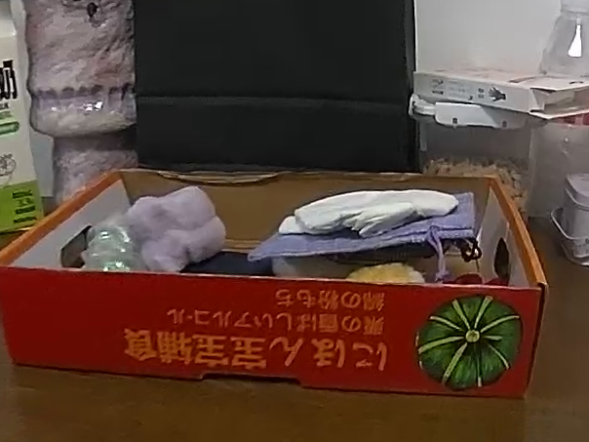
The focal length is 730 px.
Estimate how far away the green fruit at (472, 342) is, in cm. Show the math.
Physical size ≈ 5.9 cm
Endpoints: (415, 342), (520, 342)
Apparent size = 520 - 415 = 105 px
Depth = focal length × physical size / apparent size = 730 × 5.9 / 105 = 41.0 cm
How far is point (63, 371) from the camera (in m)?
0.45
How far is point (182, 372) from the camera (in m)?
0.43
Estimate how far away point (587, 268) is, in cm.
56.4
